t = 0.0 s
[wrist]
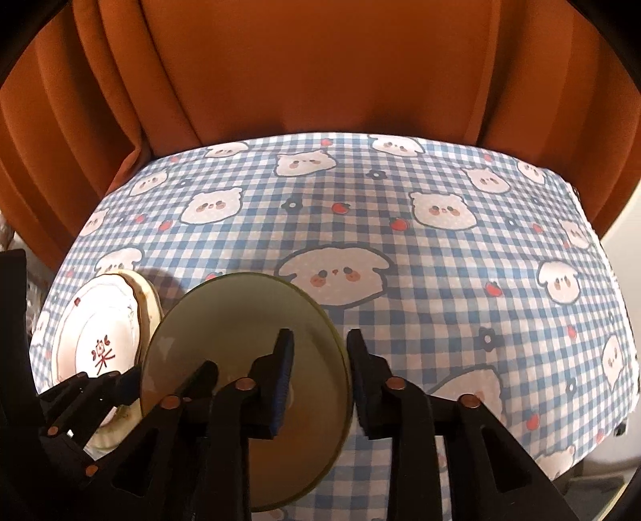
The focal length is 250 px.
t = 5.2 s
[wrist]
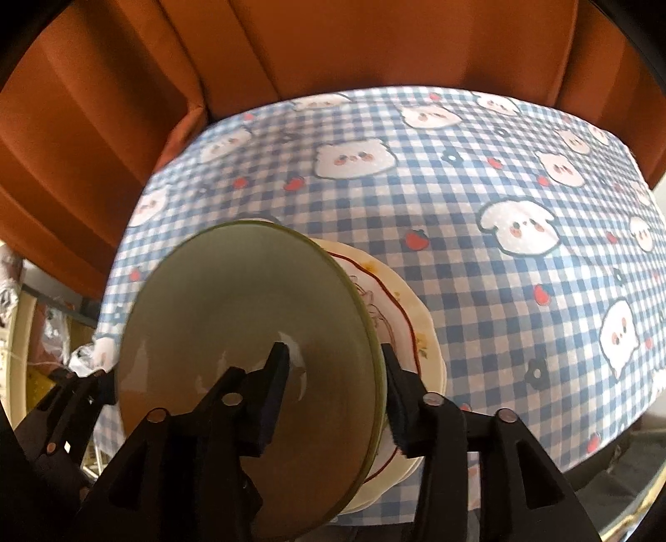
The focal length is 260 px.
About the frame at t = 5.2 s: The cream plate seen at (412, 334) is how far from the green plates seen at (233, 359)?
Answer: 102 millimetres
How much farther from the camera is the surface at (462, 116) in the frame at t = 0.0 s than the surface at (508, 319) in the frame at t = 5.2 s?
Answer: 161 millimetres
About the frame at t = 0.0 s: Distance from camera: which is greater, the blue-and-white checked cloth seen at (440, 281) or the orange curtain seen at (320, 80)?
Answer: The orange curtain
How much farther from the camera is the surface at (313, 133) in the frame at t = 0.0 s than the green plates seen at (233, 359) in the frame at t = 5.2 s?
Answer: 308 millimetres
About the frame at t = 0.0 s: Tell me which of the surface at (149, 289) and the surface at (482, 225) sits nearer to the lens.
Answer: The surface at (149, 289)
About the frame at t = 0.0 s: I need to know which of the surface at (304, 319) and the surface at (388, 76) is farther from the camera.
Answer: The surface at (388, 76)
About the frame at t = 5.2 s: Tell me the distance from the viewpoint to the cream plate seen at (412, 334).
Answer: 147 millimetres
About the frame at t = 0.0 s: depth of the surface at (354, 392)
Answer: 89 millimetres
